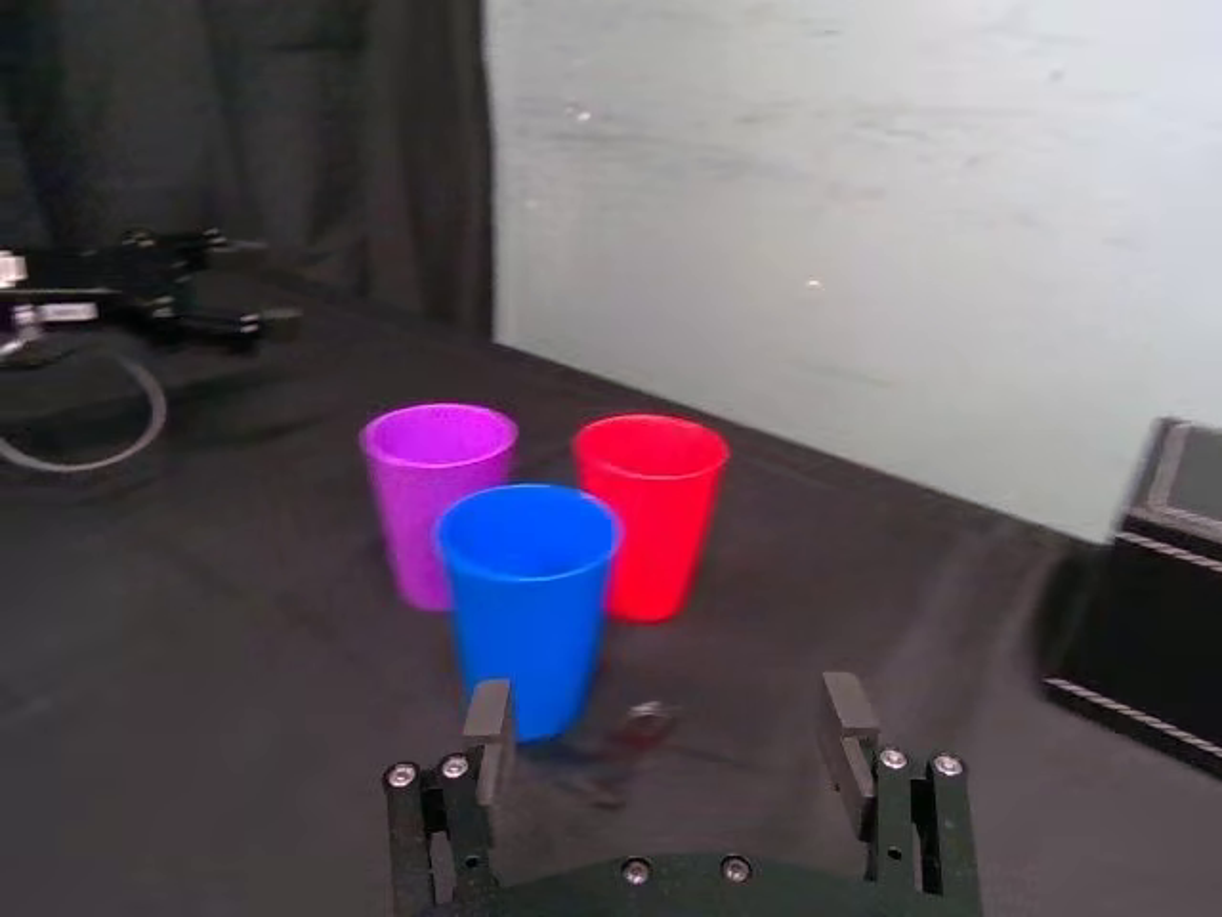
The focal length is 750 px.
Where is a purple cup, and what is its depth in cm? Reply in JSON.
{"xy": [413, 472], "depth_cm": 30.3}
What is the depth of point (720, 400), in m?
0.913
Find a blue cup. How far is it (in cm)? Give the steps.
Location: (527, 549)
Edge pixels: (528, 486), (528, 740)
Size in the image = 740 − 486 = 254 px
Physical size ≈ 9.6 cm
Distance = focal length × physical size / size in the image = 750 × 9.6 / 254 = 28.3 cm
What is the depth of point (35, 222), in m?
0.727
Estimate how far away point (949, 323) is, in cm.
72.4
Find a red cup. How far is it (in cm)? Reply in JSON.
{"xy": [676, 449], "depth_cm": 36.1}
